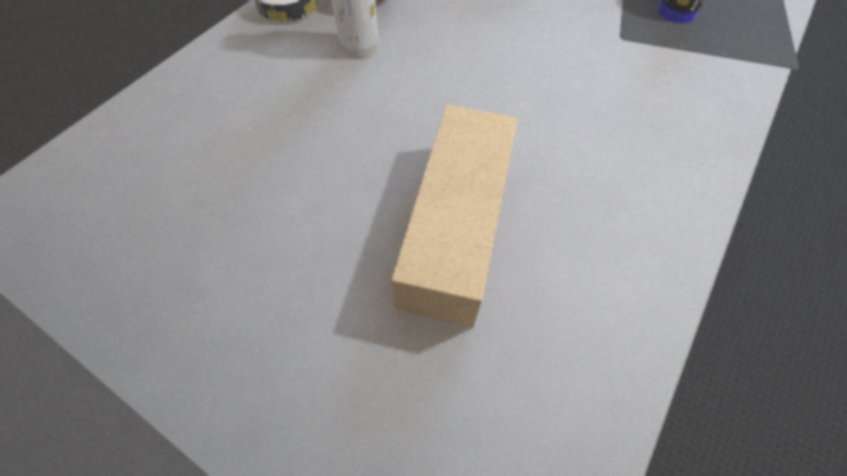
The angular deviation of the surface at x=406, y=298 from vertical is 0°.
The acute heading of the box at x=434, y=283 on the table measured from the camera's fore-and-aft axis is 13°.
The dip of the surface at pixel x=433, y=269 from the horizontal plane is 0°.
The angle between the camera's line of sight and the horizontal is 60°.
